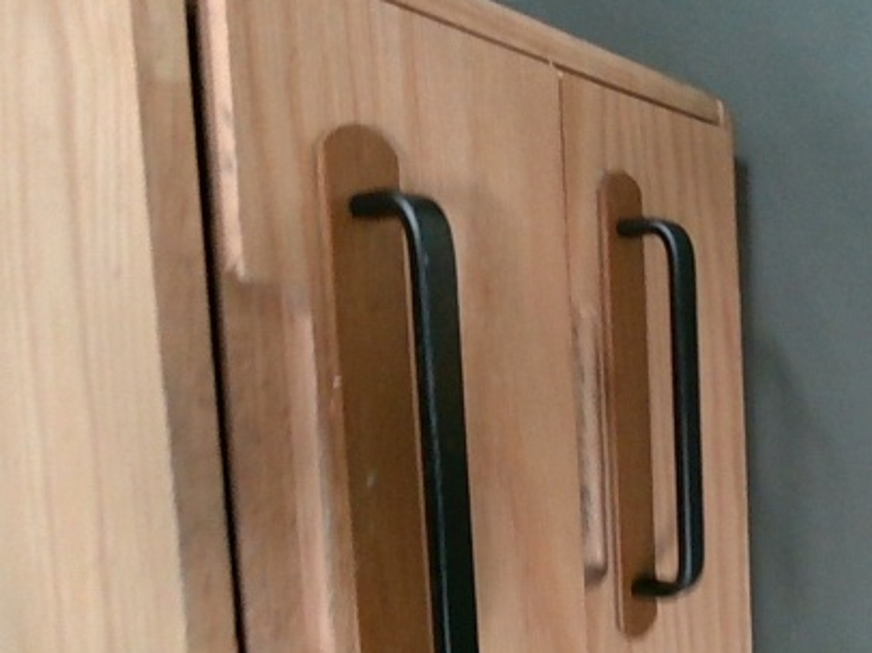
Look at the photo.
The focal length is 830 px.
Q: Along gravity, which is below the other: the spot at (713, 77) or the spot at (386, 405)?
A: the spot at (713, 77)
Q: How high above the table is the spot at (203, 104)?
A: 31.3 centimetres
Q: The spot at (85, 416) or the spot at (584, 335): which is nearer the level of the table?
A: the spot at (584, 335)
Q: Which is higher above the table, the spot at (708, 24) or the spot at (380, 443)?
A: the spot at (380, 443)
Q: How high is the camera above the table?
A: 43.3 centimetres
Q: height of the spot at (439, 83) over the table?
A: 23.0 centimetres
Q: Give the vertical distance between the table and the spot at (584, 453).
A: 16.5 centimetres
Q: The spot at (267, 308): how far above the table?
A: 30.2 centimetres
